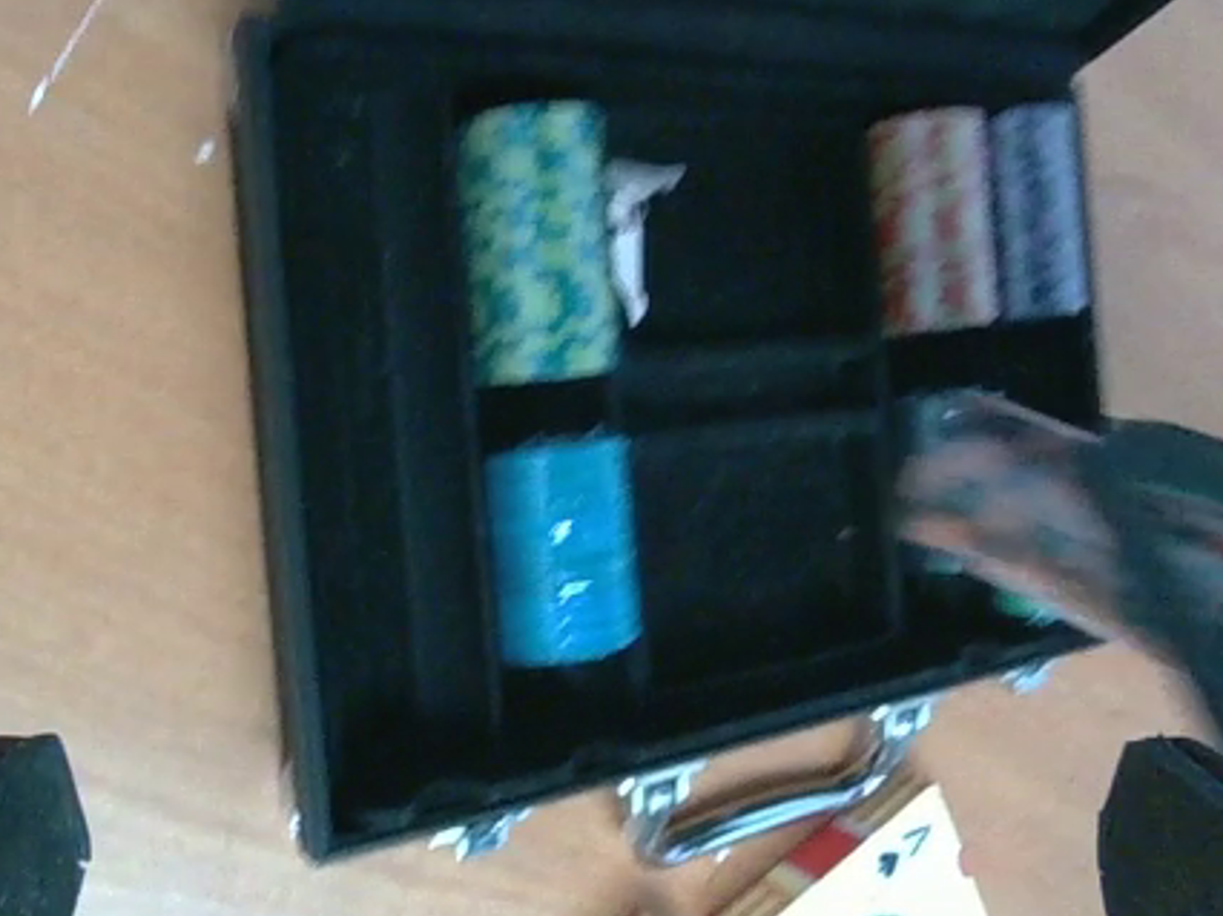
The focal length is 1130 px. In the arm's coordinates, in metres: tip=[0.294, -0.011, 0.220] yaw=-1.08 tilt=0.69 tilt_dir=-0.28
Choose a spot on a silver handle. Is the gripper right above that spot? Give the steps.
Silver handle: pixel (667, 839)
Spot straight below the gripper: (172, 569)
Error right in the picture ~ 0.143 m
Error up in the picture ~ -0.088 m
Picture right, in the arm's axes = (cos(yaw), sin(yaw)) = (cos(-1.08), sin(-1.08)) = (0.471, -0.882)
Picture up, in the arm's axes = (-sin(yaw), cos(yaw)) = (0.882, 0.471)
Move = error right * picture right + error up * picture up = 0.143 * (0.471, -0.882) + (-0.088) * (0.882, 0.471) = (-0.010, -0.168) m
Goal = tip + move = (0.294, -0.011) + (-0.010, -0.168) = (0.284, -0.179) m
Distance to move = sqrt((-0.010)**2 + (-0.168)**2) = 0.168 m
Lined up (within 0.02 m)? 0.168 >= 0.02, so no
